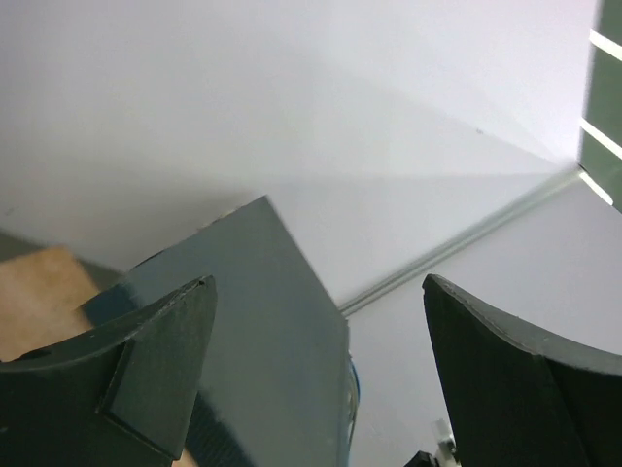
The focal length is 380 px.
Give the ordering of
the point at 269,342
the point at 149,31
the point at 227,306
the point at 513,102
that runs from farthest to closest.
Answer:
the point at 513,102, the point at 149,31, the point at 269,342, the point at 227,306

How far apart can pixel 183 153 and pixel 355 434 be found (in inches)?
33.77

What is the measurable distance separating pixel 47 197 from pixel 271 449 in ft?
1.61

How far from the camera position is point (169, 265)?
29.1 centimetres

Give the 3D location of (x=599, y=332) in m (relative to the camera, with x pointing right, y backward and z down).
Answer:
(0.649, -0.861, 0.225)

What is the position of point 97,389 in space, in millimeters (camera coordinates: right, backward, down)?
(-42, -72, 30)

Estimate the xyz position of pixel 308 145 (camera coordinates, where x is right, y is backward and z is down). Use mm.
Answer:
(-12, -636, -148)

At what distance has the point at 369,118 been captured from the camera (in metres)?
0.63

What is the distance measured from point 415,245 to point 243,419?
834 millimetres

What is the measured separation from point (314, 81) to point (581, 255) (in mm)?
821

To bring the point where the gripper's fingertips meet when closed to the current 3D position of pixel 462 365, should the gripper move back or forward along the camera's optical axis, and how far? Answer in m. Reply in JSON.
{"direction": "back", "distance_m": 0.041}

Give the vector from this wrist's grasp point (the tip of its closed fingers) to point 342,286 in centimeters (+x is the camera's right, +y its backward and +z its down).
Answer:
(7.4, -92.5, 12.8)

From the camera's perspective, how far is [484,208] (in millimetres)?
1006

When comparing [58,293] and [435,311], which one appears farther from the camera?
[58,293]

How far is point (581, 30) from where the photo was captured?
633 millimetres

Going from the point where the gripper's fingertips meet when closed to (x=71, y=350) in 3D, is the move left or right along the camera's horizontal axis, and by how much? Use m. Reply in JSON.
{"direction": "left", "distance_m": 0.051}

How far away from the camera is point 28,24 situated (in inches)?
15.35

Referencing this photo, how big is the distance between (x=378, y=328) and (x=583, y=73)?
0.78 m

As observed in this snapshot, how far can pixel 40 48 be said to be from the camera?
40.9 cm

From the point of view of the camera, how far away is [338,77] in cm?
55.2

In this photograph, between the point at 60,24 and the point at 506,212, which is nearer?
the point at 60,24

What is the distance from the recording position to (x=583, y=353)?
7.3 centimetres

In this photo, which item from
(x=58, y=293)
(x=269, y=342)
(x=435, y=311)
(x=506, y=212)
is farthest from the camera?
(x=506, y=212)

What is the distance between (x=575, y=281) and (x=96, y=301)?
1.03 m

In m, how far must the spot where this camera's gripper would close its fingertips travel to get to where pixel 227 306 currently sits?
0.21

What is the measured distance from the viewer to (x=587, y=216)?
0.97 meters

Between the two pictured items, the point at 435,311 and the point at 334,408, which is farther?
the point at 334,408
